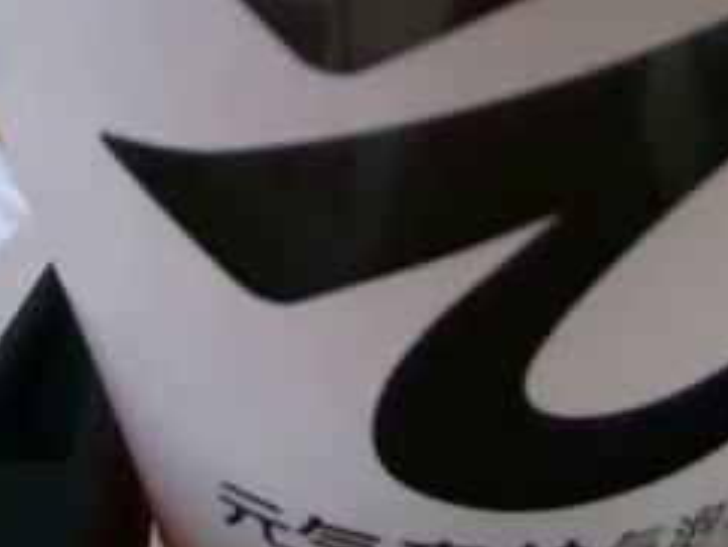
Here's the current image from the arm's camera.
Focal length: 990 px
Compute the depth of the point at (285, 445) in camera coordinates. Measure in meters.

Around 0.067 meters

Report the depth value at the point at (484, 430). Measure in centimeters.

Around 6.2 centimeters

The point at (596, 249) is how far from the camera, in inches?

Around 2.1 inches

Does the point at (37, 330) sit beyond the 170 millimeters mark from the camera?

No

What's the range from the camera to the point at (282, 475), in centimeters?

Around 6.9 centimeters

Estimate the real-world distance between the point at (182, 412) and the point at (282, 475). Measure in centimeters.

Around 0.8 centimeters

